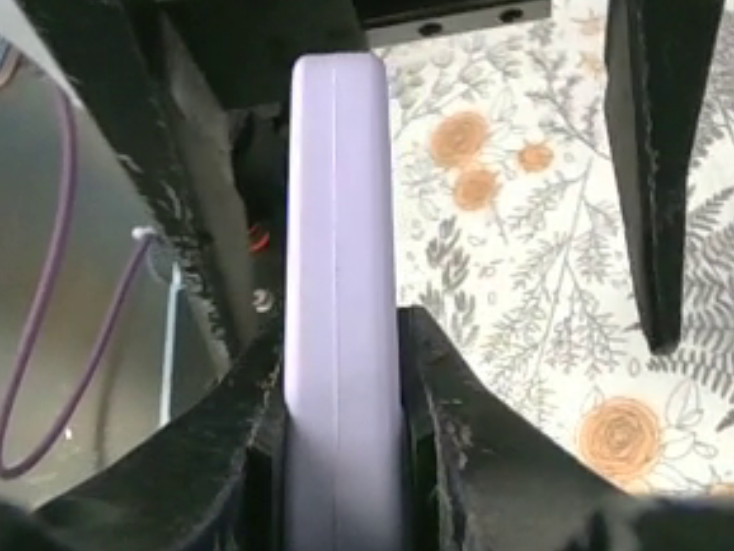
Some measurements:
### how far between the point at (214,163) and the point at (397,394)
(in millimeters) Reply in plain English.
The point at (214,163) and the point at (397,394) sit about 123 mm from each other.

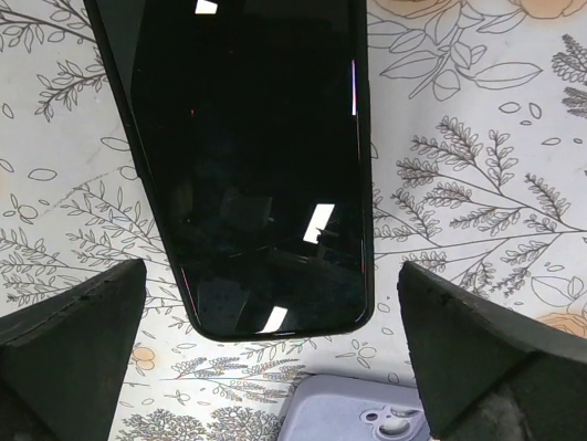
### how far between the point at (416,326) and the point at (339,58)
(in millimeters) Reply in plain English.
The point at (416,326) and the point at (339,58) sit about 82 mm from each other.

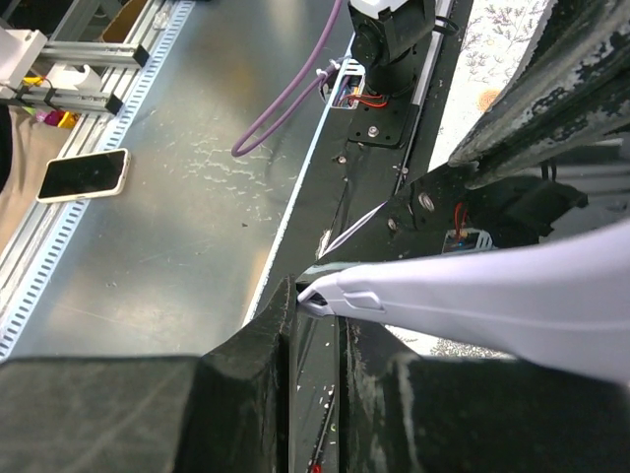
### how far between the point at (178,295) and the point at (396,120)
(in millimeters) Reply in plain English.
The point at (178,295) and the point at (396,120) sit about 364 mm from each other.

